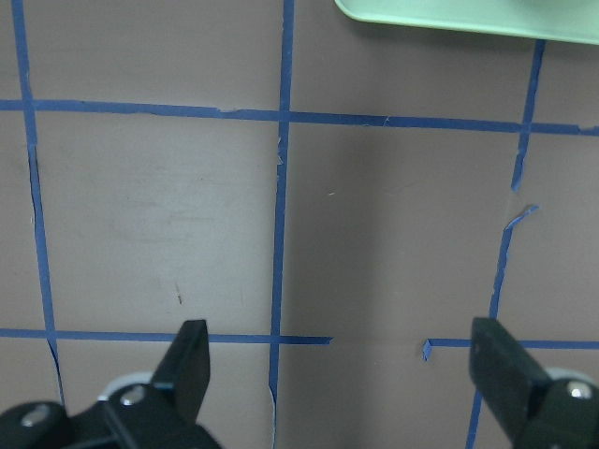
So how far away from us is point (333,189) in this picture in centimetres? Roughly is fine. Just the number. 44
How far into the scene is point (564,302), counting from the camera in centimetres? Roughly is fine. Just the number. 48
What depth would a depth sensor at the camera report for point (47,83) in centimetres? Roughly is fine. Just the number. 40
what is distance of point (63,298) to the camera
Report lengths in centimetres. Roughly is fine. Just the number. 45
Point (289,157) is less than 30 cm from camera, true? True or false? false
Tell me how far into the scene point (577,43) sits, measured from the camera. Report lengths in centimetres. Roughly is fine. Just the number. 41
